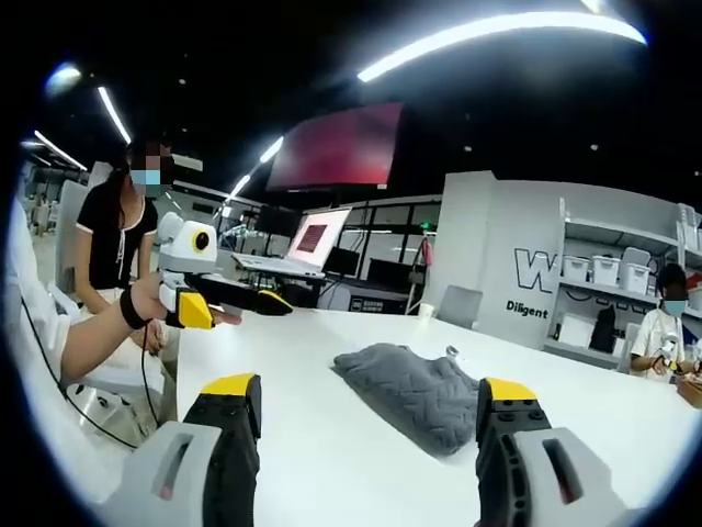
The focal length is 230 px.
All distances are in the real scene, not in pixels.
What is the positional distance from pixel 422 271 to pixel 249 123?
3426 millimetres

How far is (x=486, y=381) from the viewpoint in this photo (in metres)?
0.091

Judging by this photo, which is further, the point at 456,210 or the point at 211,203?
the point at 211,203

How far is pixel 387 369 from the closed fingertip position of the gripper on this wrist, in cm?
19.1

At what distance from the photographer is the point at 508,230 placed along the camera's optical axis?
2.441 m

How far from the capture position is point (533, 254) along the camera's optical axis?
218.2 centimetres

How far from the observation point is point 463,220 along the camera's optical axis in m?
2.684

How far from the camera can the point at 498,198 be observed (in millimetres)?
2561

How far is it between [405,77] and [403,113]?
5.438 feet

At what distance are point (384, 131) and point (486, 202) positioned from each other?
2363 mm

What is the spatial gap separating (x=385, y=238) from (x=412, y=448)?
4373 mm

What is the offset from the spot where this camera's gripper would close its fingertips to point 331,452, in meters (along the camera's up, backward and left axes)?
(-0.114, -0.043, 0.041)

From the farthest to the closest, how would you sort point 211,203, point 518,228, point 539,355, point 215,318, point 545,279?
1. point 211,203
2. point 518,228
3. point 545,279
4. point 539,355
5. point 215,318

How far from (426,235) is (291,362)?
3.488 m

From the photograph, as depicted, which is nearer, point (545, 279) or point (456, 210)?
point (545, 279)

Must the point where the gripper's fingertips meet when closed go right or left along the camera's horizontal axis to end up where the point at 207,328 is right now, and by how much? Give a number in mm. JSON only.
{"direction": "left", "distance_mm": 134}

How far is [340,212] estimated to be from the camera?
78.0 centimetres

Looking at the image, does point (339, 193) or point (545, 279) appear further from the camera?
point (545, 279)

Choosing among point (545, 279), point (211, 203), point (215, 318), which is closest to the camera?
point (215, 318)

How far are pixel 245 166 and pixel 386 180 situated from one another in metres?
4.955

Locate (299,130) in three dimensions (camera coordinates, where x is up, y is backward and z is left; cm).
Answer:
(64.7, -87.3, 28.2)

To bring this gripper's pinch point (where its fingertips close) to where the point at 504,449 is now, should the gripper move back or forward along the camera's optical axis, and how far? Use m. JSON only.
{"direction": "back", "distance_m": 0.084}

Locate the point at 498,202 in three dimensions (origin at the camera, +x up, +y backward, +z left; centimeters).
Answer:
(93.1, -255.8, -176.9)

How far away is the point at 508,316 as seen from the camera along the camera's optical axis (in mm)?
2320

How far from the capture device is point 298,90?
2035 millimetres

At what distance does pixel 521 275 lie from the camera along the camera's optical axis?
2269 mm

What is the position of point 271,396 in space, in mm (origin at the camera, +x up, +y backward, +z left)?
(-150, -239, 111)
